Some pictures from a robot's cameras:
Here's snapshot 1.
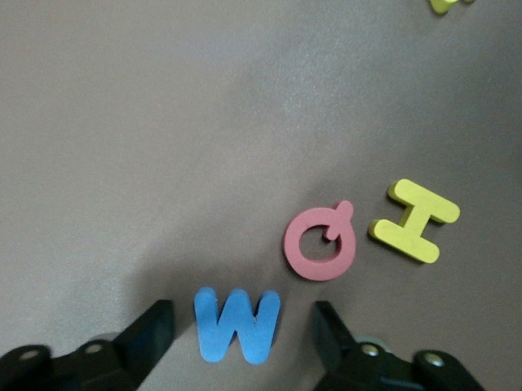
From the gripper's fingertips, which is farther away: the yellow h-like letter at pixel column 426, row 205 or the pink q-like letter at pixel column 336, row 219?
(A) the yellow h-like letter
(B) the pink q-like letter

(A)

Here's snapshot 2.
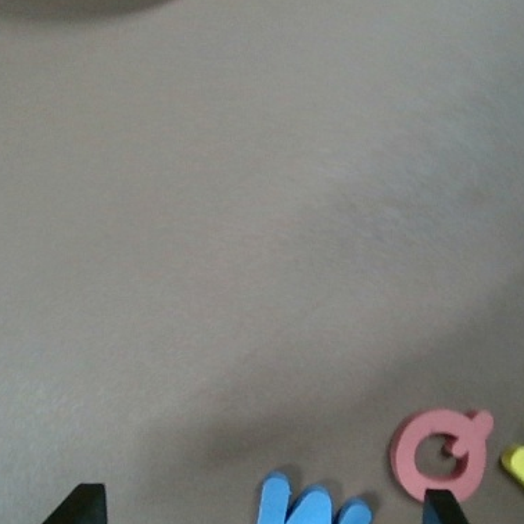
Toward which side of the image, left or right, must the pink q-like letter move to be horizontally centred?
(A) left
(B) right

(A)

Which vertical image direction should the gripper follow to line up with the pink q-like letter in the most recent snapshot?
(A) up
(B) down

(A)

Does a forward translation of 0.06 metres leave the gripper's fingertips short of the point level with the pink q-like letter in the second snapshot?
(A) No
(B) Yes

(A)

